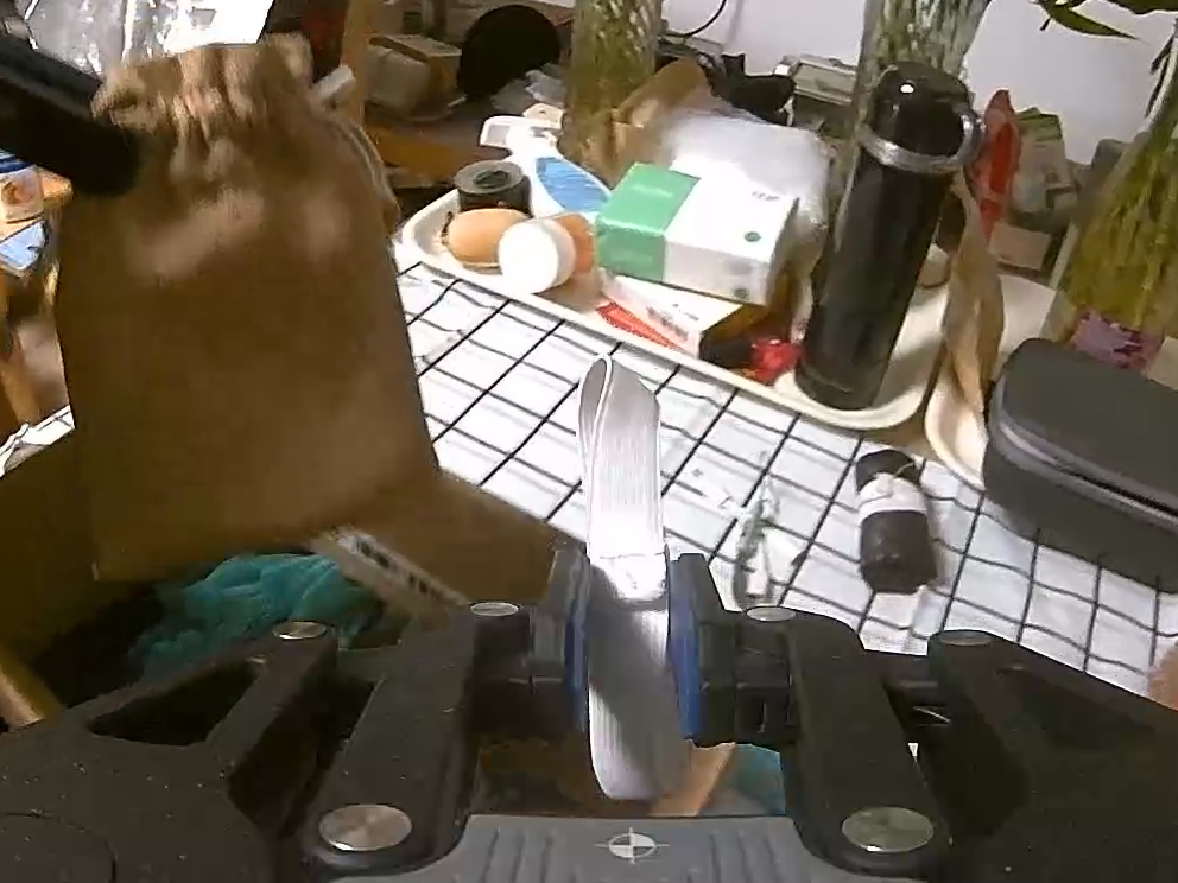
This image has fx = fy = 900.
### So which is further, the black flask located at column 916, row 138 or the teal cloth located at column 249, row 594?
The black flask, I'd say.

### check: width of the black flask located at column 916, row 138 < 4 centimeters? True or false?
false

